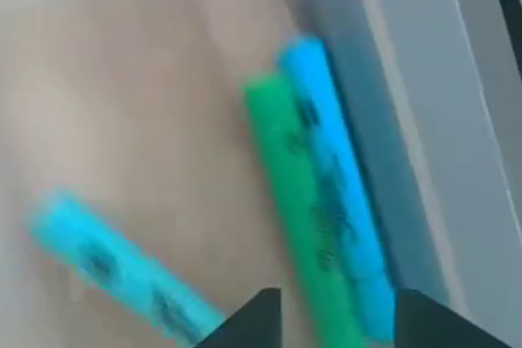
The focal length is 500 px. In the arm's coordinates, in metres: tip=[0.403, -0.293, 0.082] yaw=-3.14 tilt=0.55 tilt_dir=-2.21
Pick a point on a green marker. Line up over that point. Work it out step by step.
Green marker: at (303, 221)
Where the gripper would land: (241, 287)
Error right in the picture ≈ 0.018 m
Error up in the picture ≈ 0.025 m
Picture right, in the arm's axes = (cos(yaw), sin(yaw)) = (cos(-3.14), sin(-3.14)) = (-1.000, -0.002)
Picture up, in the arm's axes = (-sin(yaw), cos(yaw)) = (0.002, -1.000)
Move = error right × picture right + error up × picture up = 0.018 × (-1.000, -0.002) + 0.025 × (0.002, -1.000) = (-0.018, -0.025) m
New position = tip + move = (0.403, -0.293) + (-0.018, -0.025) = (0.385, -0.318) m
Length of the move = √((-0.018)² + (-0.025)²) = 0.031 m
Lined up already (within 0.02 m)? 0.031 ≥ 0.02, so no
